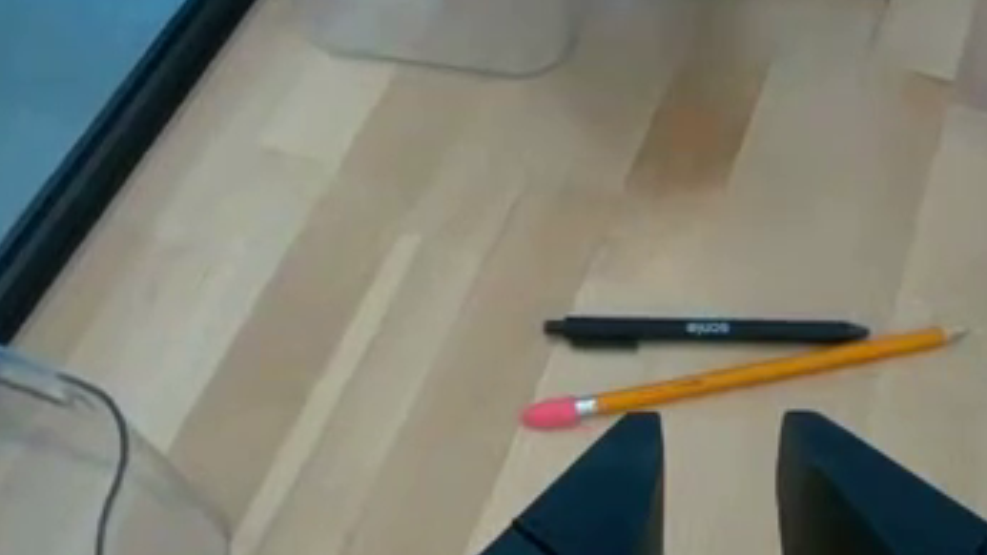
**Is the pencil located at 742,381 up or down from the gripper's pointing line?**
down

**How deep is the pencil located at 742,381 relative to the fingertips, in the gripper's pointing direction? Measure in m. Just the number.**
0.275

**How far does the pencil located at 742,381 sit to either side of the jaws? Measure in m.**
right 0.036

